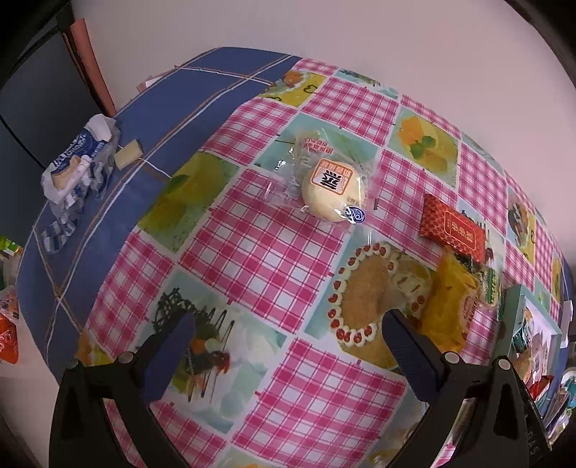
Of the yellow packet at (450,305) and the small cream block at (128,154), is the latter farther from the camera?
yep

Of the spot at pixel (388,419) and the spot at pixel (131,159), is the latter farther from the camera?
yep

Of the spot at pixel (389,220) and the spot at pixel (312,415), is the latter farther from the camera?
nope

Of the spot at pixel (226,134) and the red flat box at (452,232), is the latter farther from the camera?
nope

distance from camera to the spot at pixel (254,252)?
around 19.4 cm

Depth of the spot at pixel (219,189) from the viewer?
around 21.4 cm

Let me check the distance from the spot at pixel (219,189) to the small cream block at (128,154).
around 15.3 cm

